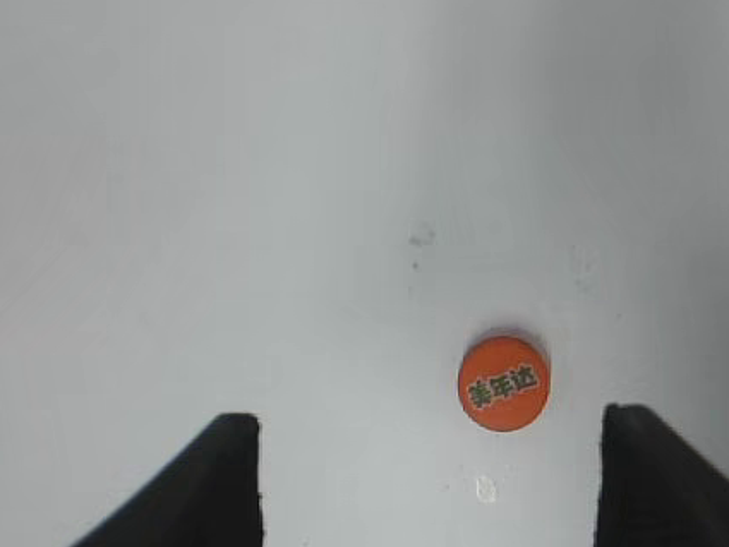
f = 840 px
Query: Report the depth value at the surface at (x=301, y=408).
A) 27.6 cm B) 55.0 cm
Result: A
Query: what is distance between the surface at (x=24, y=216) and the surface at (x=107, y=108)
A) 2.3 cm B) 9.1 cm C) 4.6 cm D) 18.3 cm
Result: C
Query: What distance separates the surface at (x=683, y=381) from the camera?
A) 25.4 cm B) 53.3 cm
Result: A
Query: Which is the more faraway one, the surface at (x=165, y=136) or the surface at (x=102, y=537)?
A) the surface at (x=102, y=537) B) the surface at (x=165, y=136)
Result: B
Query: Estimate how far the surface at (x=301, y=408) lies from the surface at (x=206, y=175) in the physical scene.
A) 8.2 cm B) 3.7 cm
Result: A
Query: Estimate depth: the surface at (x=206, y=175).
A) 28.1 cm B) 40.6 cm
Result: A
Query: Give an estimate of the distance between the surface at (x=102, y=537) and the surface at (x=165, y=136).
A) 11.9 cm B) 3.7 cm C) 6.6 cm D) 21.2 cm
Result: D
